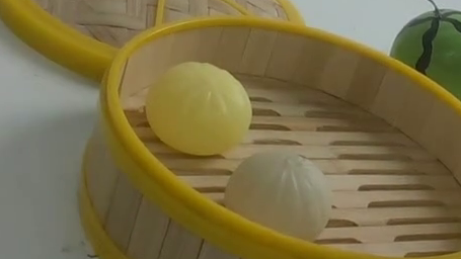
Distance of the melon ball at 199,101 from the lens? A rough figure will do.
46 cm
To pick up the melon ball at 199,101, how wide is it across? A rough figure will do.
5 cm
